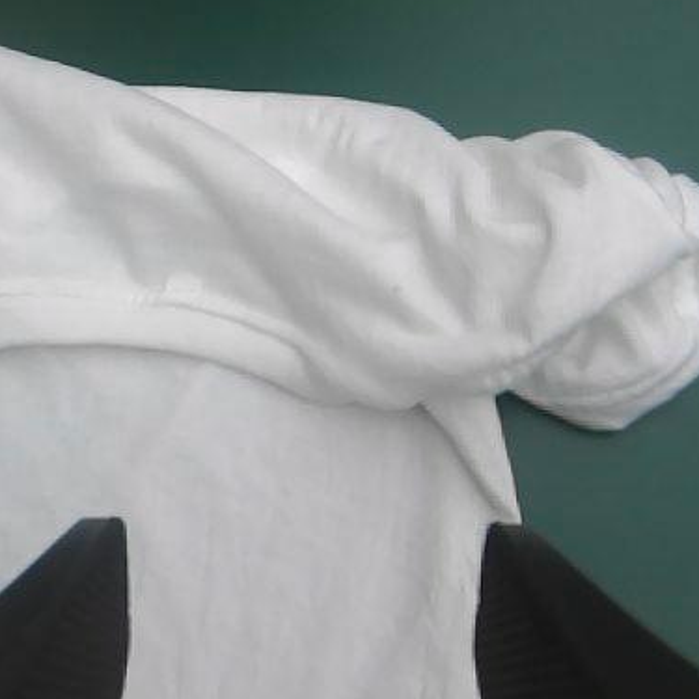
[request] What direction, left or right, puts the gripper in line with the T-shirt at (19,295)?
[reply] Left.
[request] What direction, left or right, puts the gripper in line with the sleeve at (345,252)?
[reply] Right.
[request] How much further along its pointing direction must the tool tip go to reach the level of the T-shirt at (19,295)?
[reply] 25cm.
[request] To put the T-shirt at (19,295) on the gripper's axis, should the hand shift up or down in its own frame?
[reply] Down.
